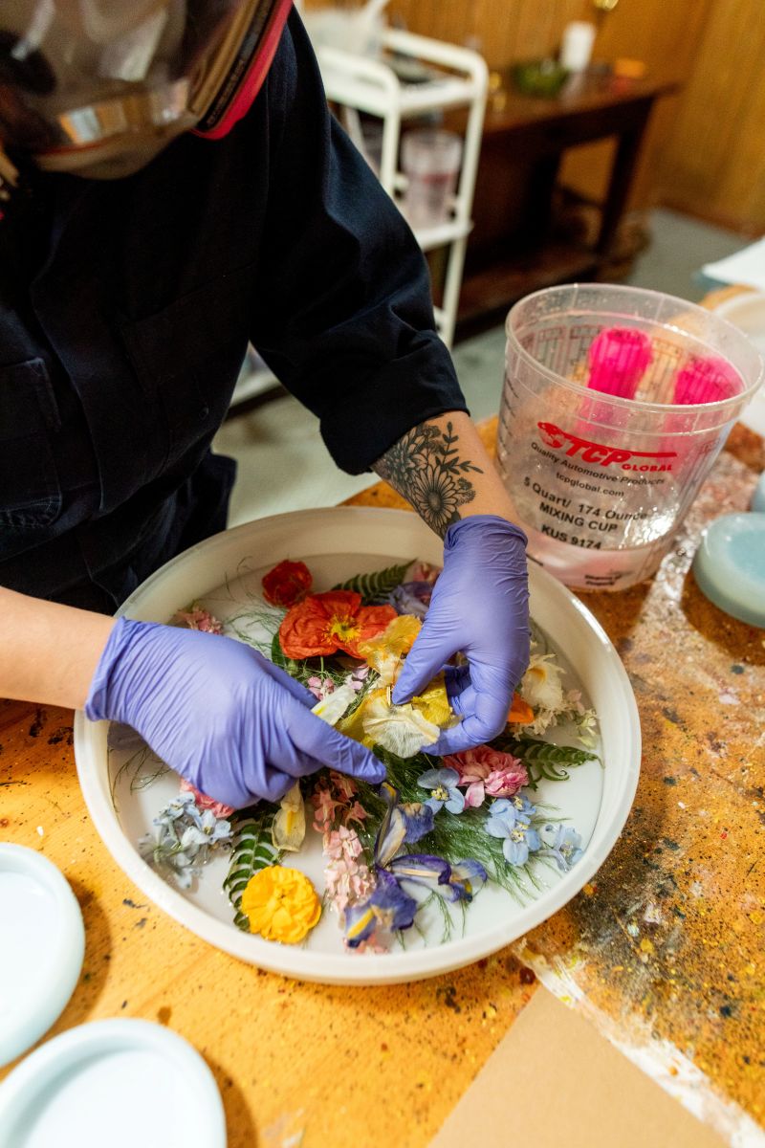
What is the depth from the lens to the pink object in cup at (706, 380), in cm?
92.3
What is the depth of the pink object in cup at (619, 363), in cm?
97.9
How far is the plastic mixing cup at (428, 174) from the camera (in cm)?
232.8
